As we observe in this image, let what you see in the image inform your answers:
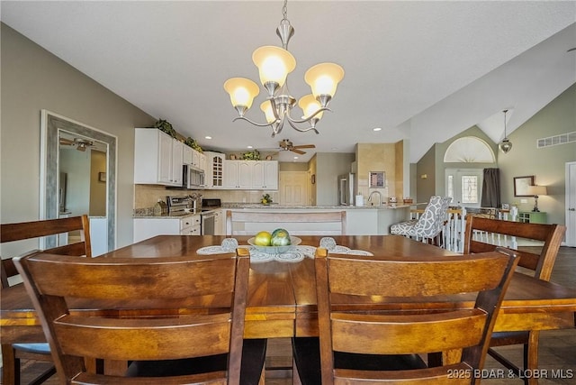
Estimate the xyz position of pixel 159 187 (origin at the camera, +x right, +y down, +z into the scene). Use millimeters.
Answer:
(-2153, -91, 4098)

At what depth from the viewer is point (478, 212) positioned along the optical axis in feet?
22.7

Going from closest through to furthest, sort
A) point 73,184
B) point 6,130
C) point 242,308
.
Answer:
1. point 242,308
2. point 6,130
3. point 73,184

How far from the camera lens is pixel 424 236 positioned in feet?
11.4

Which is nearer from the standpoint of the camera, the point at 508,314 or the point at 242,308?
the point at 242,308

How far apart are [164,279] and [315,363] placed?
0.69m

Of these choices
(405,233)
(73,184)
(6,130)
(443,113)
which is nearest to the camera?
(6,130)

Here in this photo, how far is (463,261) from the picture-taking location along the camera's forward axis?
1.67 ft

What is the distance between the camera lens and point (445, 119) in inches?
240

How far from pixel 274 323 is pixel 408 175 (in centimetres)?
554

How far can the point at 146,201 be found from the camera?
362cm

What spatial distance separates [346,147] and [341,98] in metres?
3.27

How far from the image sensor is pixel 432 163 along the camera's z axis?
7.98 metres

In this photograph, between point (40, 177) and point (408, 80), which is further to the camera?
point (408, 80)

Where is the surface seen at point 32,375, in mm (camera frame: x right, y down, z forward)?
(-1574, 1127, 1506)

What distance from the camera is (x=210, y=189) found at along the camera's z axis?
6.30 meters

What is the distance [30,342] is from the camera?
27.7 inches

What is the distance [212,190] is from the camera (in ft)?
21.5

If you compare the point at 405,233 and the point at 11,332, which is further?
the point at 405,233

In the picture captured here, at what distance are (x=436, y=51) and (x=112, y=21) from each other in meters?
2.42

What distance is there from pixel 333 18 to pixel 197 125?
3141mm

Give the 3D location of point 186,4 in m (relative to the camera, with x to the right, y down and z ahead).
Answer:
(-0.63, -1.16, 1.52)

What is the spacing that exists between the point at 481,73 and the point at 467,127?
5220 millimetres
